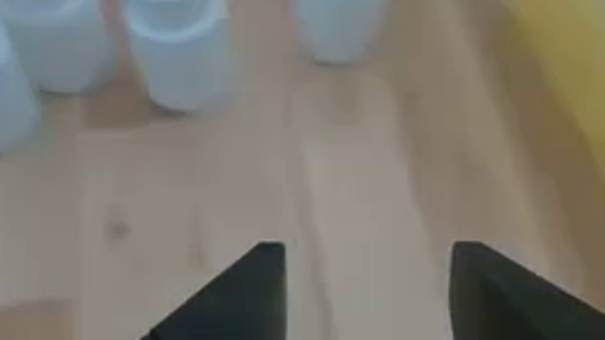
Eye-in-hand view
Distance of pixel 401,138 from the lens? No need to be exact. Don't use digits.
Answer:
Thirty-two centimetres.
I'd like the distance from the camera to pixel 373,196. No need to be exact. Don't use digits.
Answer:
Thirty-one centimetres.
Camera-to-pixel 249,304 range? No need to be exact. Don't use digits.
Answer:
Eight centimetres.
